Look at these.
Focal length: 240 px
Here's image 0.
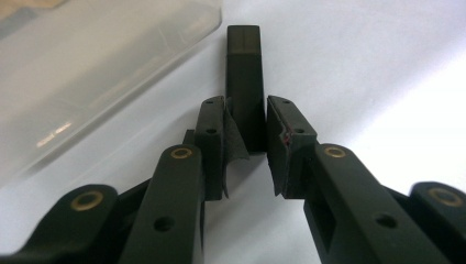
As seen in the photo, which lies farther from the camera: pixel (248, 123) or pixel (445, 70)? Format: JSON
{"result": "pixel (445, 70)"}
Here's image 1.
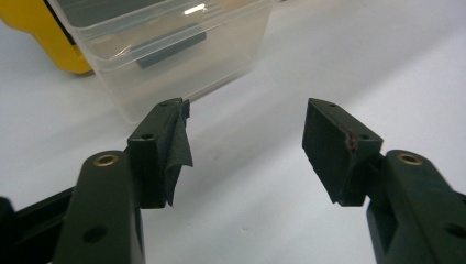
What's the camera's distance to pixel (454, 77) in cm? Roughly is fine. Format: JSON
{"result_cm": 26}
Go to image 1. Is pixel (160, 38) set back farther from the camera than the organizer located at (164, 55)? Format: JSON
{"result": false}
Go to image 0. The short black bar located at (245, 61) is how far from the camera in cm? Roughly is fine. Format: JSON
{"result_cm": 10}
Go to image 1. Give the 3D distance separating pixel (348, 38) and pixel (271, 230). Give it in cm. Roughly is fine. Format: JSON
{"result_cm": 23}
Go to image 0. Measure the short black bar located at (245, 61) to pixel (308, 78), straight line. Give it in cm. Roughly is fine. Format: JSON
{"result_cm": 4}
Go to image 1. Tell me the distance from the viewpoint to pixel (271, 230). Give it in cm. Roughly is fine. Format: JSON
{"result_cm": 16}
